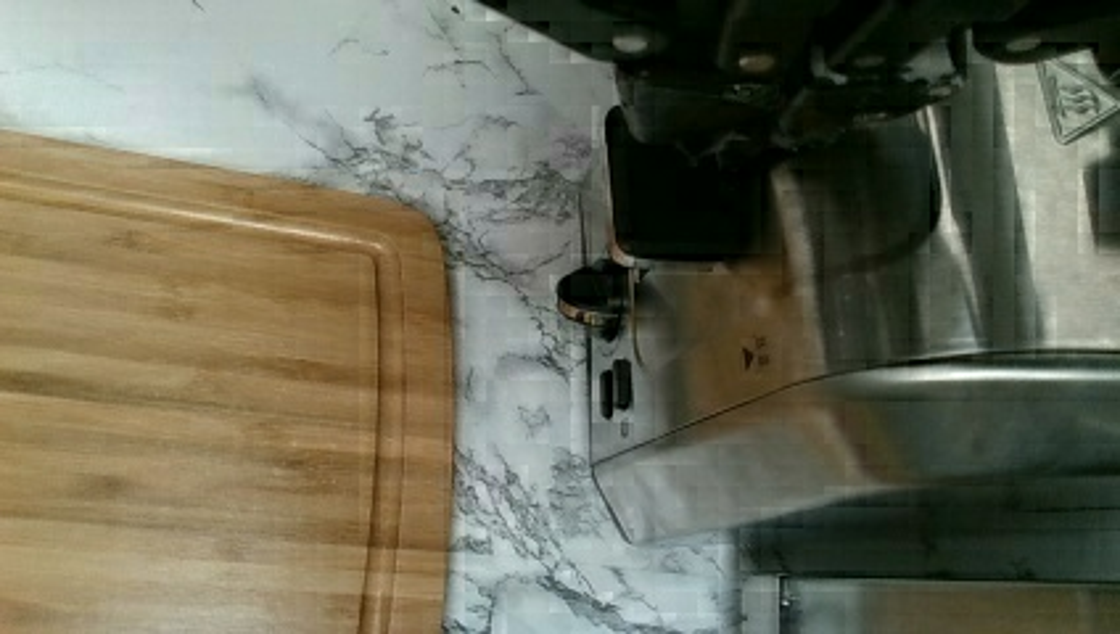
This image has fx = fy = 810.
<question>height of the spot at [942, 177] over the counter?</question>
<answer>18.3 cm.</answer>
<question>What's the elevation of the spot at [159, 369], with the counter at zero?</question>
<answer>2.0 cm.</answer>
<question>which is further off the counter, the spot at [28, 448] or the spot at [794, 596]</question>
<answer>The spot at [794, 596].</answer>
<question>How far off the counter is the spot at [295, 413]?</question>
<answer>1.9 cm.</answer>
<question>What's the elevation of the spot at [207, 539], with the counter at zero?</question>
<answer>1.9 cm.</answer>
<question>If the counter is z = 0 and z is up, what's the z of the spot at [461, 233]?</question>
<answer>0.0 cm.</answer>
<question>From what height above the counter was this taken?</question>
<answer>30.3 cm.</answer>
